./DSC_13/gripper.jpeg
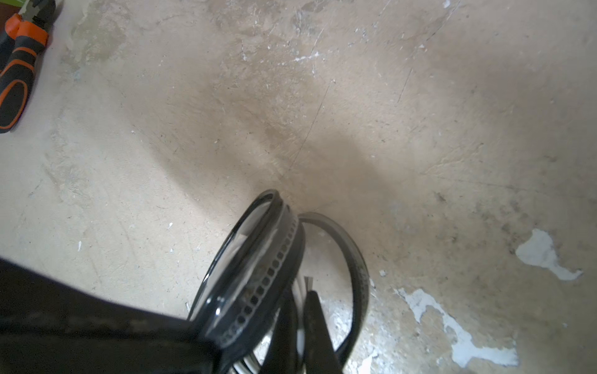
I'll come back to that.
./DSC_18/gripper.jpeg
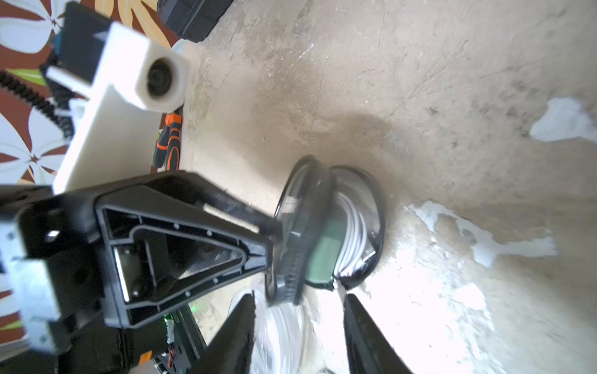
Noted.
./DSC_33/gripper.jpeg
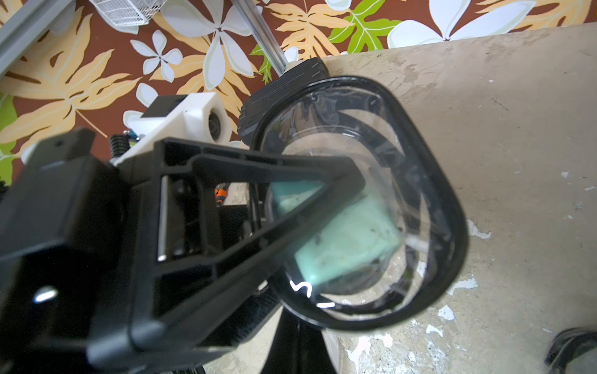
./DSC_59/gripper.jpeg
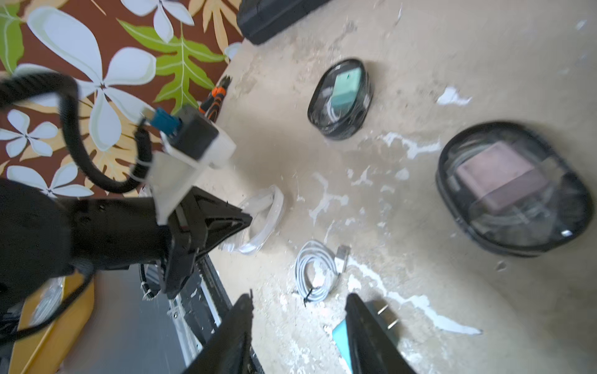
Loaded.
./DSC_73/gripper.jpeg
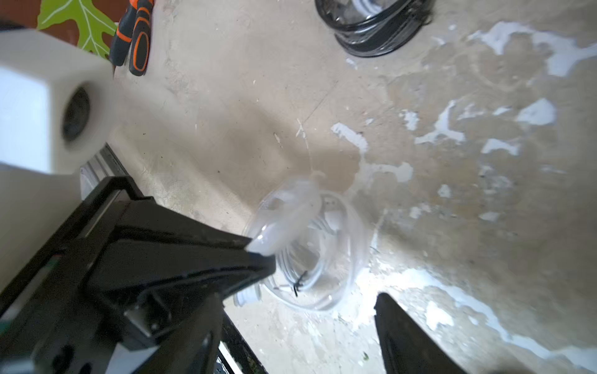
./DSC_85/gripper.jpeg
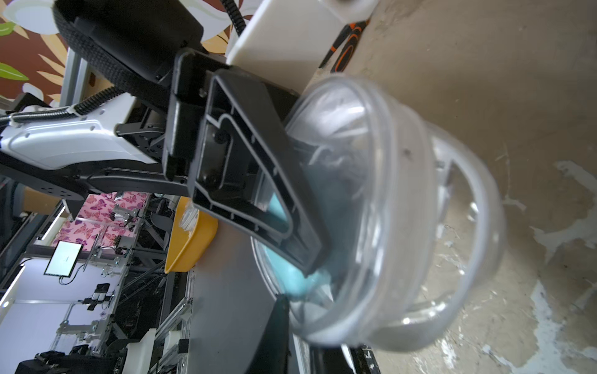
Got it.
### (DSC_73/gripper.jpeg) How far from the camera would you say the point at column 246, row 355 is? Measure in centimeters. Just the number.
22.5

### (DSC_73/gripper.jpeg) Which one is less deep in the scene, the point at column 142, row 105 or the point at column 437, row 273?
point at column 437, row 273

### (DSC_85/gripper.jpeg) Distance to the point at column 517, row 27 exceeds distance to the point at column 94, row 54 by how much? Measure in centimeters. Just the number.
7.2

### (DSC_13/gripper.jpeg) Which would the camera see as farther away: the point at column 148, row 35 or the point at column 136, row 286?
point at column 148, row 35

